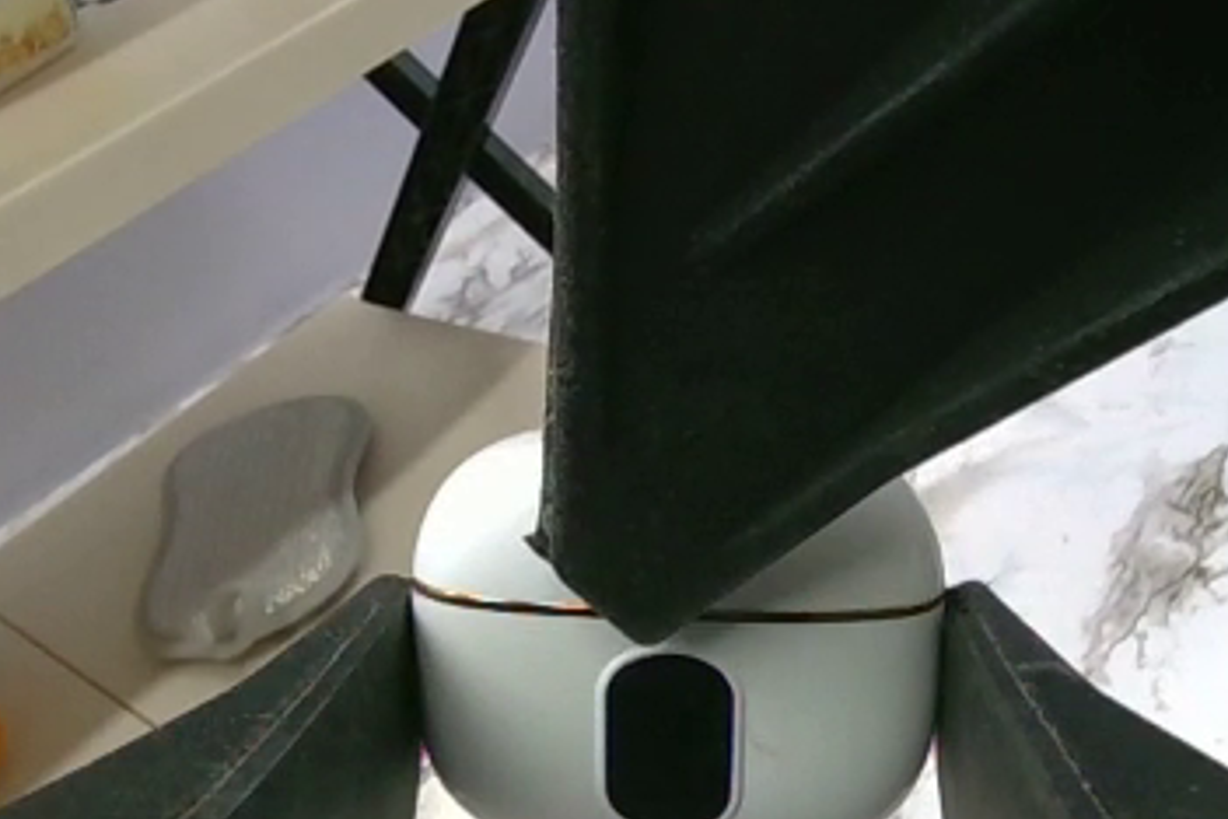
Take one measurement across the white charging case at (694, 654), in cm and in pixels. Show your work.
Actual span ≈ 5.1 cm
Opposite edges: (415, 632), (935, 674)
Apparent span = √((935 − 415)² + (674 − 632)²) = 522 px
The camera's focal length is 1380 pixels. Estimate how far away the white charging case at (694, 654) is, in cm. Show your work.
Depth = focal length × actual span / apparent span = 1380 × 5.1 / 522 = 13.5 cm
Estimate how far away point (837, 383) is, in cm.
10.7
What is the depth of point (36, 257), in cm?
35.5
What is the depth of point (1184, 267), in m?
0.094
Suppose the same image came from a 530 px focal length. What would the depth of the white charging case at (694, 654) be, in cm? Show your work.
Depth = focal length × actual span / apparent span = 530 × 5.1 / 522 = 5.2 cm
